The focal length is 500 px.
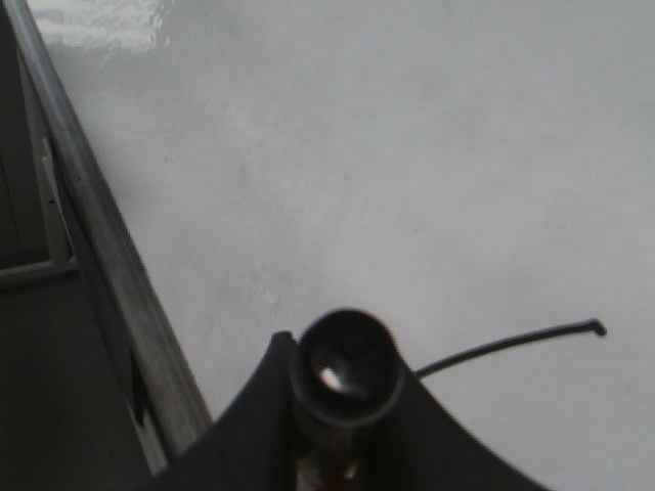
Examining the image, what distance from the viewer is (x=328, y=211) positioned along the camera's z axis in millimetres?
213

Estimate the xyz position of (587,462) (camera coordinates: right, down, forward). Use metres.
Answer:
(0.076, 0.068, 0.151)

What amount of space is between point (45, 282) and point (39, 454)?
0.52 meters

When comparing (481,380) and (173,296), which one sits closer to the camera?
(481,380)

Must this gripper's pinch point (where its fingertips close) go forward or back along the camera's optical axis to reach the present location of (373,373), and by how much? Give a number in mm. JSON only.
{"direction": "back", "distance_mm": 43}

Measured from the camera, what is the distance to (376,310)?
189mm

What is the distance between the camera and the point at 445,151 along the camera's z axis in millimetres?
203

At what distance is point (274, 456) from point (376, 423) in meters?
0.01

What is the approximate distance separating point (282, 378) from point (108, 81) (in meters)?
0.28

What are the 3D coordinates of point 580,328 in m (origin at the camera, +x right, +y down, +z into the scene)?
(0.081, 0.030, 0.164)

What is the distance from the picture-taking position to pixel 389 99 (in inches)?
8.77

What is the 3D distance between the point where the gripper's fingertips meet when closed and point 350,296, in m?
0.08

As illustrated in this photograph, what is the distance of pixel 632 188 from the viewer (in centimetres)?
17.2

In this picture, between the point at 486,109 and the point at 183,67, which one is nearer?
the point at 486,109

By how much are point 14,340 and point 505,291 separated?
4.792 ft

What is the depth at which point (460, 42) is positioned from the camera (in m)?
0.22

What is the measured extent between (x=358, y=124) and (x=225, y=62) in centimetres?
9.5

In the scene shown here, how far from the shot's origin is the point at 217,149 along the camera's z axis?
0.25 meters

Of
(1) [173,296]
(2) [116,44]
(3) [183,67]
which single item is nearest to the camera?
(1) [173,296]

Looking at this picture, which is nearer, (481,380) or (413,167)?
(481,380)

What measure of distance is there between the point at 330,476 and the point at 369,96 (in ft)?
0.57

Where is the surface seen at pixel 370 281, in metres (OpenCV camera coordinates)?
(0.015, 0.018, 0.194)

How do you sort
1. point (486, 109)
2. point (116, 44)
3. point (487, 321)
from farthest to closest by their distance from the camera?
point (116, 44) > point (486, 109) > point (487, 321)

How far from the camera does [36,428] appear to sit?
3.792 ft

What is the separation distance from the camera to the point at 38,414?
1178 millimetres

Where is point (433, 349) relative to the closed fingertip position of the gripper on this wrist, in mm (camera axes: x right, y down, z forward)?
(35, 9, 61)

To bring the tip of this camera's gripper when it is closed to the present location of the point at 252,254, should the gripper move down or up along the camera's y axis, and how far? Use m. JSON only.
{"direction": "up", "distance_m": 0.023}
